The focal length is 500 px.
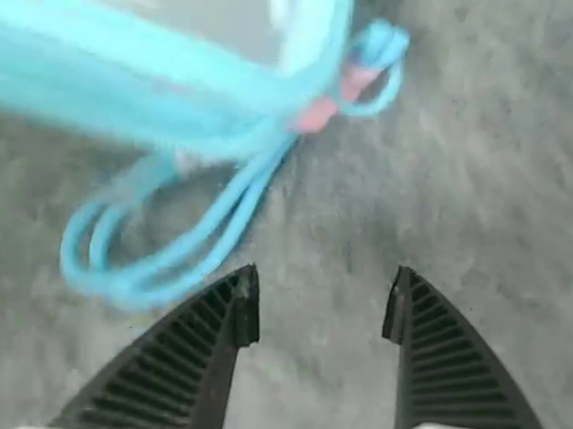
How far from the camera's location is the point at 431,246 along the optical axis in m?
0.19

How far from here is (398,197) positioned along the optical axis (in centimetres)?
19.1

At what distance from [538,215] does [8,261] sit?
0.20 metres

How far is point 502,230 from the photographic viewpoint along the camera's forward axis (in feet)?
0.63

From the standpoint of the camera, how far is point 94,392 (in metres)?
0.09

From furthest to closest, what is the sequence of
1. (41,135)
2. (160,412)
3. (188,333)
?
(41,135) → (188,333) → (160,412)

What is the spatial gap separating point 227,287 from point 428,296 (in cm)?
4.9

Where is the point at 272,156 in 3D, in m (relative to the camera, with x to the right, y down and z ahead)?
(-0.005, -0.021, 0.184)

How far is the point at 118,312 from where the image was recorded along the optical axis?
0.19m

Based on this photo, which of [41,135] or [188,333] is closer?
[188,333]

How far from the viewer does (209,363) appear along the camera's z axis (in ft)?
0.33

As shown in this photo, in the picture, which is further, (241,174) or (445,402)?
(241,174)

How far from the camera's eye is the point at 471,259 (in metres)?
0.19

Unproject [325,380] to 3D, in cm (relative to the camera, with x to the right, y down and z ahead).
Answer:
(1.5, 6.3, 19.1)

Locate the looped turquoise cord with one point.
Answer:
(148,254)

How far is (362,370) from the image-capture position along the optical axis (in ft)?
0.63

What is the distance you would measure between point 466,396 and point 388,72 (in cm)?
13.3

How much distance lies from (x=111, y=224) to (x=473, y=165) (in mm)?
138
